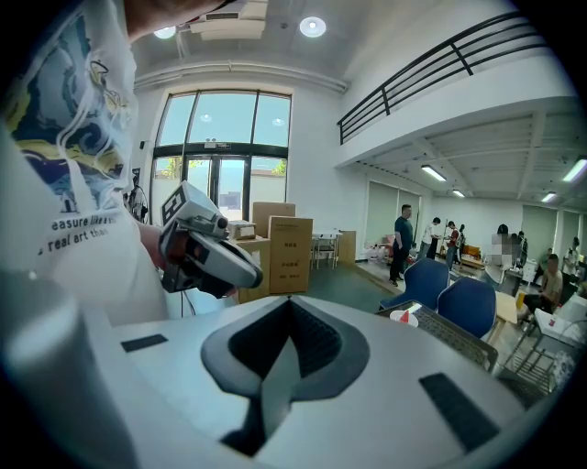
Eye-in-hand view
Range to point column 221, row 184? 3.08 meters
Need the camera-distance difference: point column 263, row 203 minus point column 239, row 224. 0.65 meters
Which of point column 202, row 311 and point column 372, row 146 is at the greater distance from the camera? Point column 372, row 146
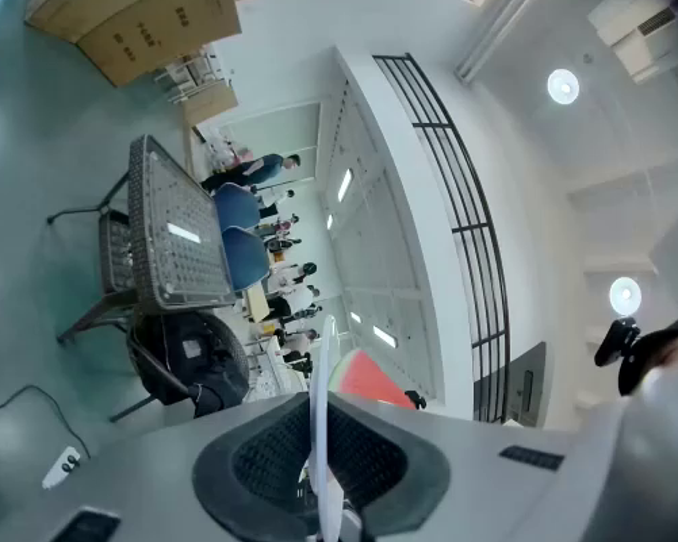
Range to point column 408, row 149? 2.29 meters
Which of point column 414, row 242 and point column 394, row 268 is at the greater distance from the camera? Point column 394, row 268
